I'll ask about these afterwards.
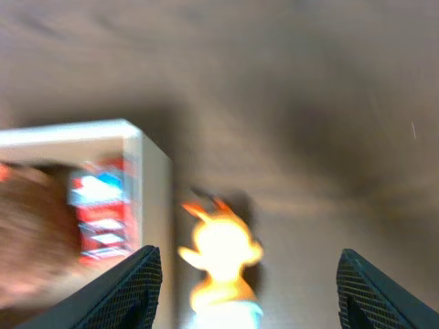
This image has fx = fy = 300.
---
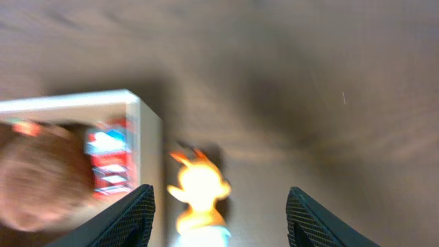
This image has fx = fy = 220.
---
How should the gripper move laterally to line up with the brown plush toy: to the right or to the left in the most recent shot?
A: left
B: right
A
